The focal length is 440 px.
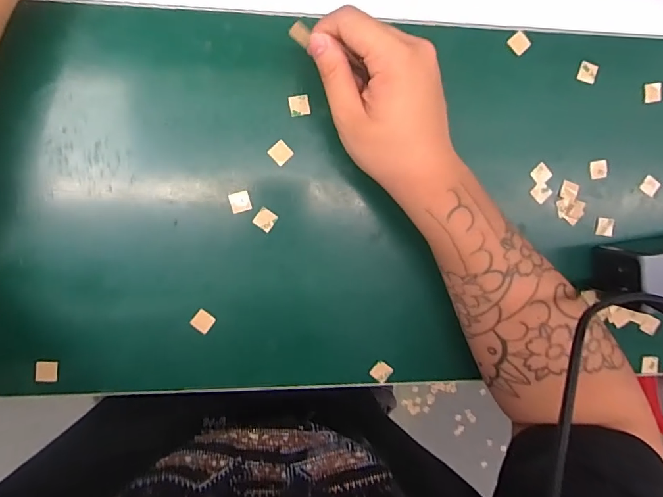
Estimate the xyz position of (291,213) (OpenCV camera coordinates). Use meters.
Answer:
(-0.033, -0.028, 0.352)

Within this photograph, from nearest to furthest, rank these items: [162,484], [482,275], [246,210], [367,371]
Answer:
1. [162,484]
2. [482,275]
3. [246,210]
4. [367,371]

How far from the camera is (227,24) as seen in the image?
32.1 centimetres

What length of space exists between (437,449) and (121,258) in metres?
1.122

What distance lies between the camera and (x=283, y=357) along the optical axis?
36.3cm

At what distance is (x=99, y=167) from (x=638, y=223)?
18.08 inches

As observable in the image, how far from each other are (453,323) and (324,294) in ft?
0.364

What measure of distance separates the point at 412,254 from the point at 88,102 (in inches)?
10.93

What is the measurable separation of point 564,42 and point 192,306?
14.83 inches

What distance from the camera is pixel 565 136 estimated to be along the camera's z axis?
1.259 ft

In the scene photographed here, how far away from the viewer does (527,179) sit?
384 mm

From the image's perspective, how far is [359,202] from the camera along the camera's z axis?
1.178ft

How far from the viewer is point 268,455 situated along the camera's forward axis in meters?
0.300

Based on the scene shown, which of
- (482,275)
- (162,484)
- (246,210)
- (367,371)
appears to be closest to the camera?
(162,484)

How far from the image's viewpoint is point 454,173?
30.1cm

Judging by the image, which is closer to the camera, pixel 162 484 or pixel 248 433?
pixel 162 484

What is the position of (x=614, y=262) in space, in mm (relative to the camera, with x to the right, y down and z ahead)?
(236, 11, 379)

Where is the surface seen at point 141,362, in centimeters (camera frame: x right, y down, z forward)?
(-15.1, 9.0, 34.3)

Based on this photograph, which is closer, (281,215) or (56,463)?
(56,463)

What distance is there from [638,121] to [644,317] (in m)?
0.176

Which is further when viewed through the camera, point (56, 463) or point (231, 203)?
point (231, 203)

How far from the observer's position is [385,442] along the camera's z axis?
0.318m

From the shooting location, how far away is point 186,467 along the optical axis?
26.2cm
